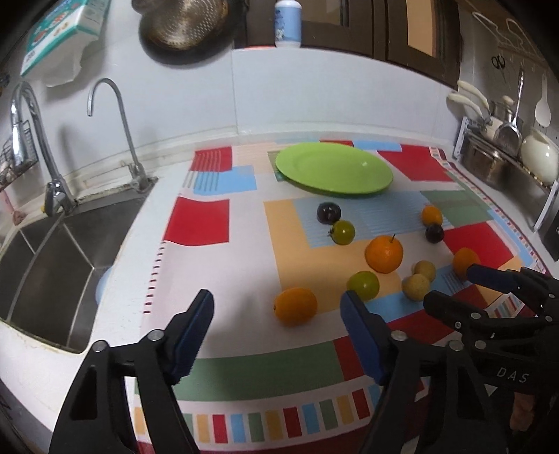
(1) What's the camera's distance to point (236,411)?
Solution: approx. 11.7 cm
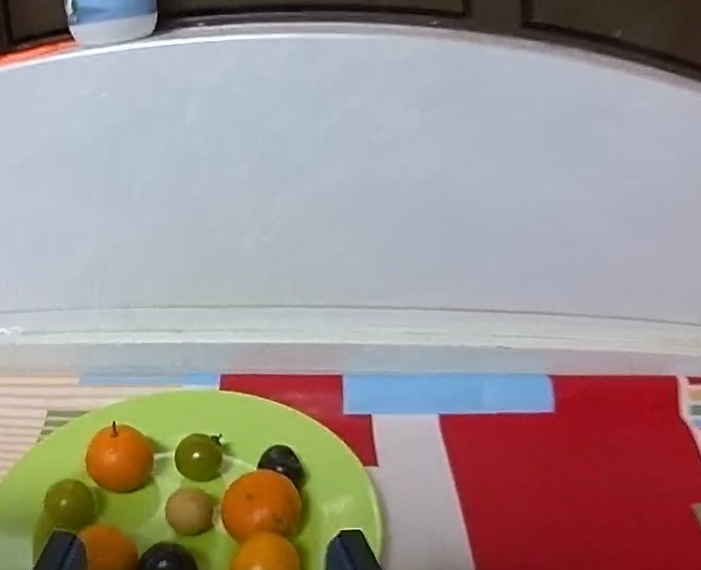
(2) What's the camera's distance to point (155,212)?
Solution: approx. 35.7 cm
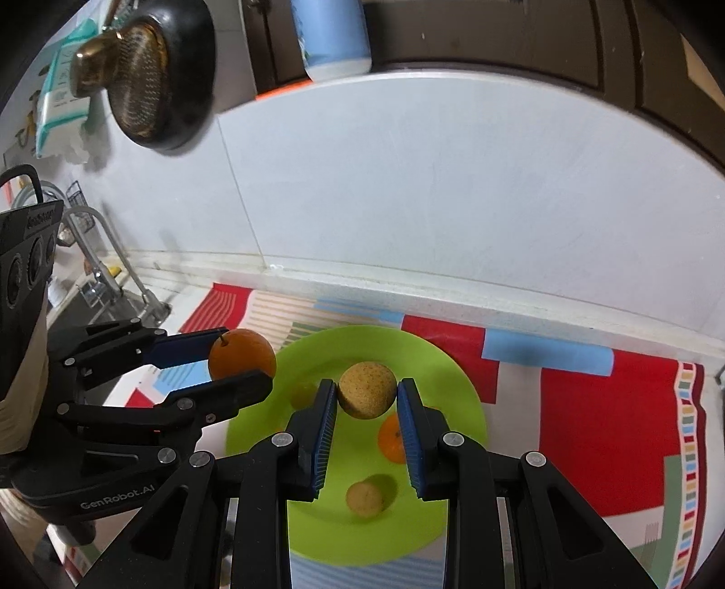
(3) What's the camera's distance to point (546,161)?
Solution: approx. 15.1 cm
